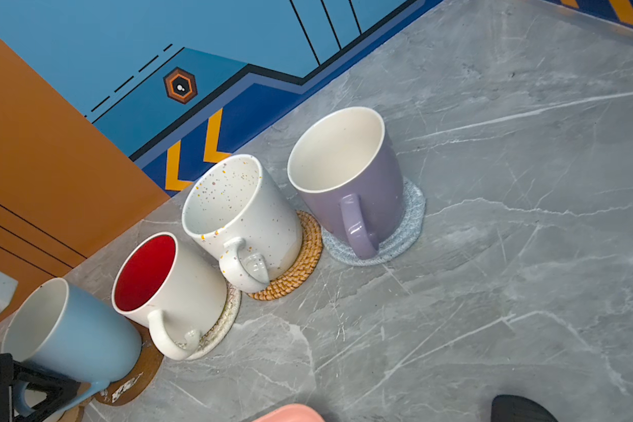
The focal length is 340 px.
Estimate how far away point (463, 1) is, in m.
0.457
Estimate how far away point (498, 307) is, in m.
0.247
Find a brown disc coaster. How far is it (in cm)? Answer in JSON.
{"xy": [140, 376], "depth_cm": 37.4}
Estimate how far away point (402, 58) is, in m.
0.459
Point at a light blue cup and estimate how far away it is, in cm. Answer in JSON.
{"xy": [77, 334], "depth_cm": 32.2}
